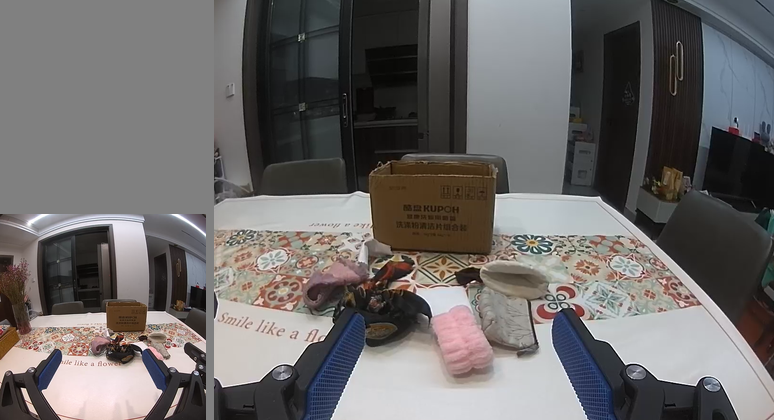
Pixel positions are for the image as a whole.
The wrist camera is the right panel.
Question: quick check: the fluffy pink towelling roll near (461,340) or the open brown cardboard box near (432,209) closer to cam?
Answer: The nearer one is the fluffy pink towelling roll.

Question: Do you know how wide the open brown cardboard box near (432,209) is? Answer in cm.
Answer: Probably around 23.3 centimeters.

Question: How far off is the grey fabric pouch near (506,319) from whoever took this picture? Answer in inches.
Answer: It's about 15.0 inches away.

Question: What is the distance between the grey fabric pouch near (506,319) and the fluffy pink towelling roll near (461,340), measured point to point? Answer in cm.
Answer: I get 9.2 centimeters.

